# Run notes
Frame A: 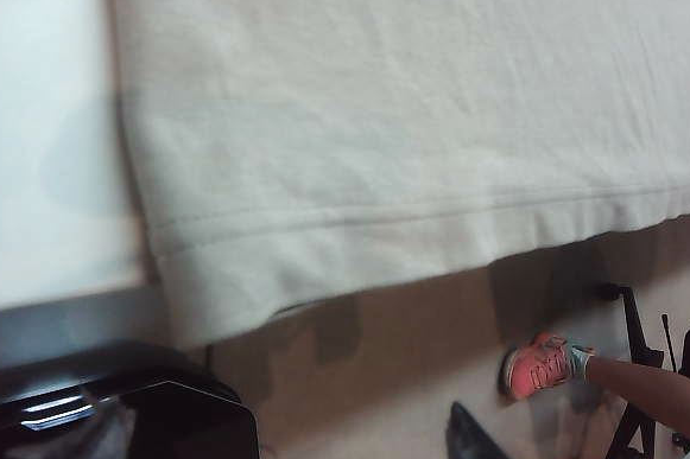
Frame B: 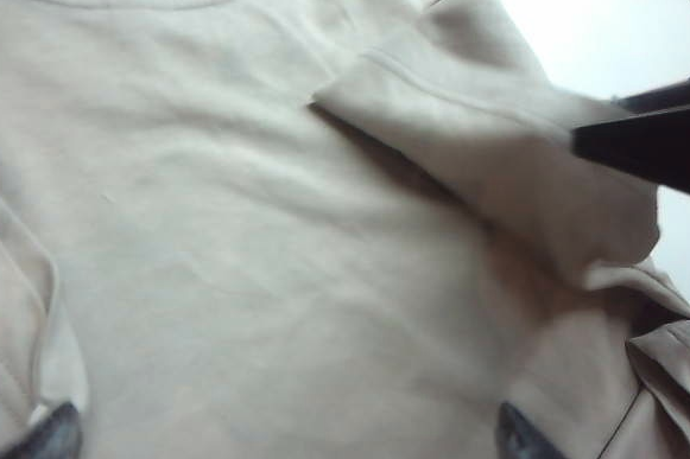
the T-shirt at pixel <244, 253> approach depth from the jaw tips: 11.7 cm
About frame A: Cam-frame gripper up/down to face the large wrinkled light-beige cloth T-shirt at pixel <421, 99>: up
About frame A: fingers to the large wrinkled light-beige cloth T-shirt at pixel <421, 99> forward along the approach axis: 10.9 cm
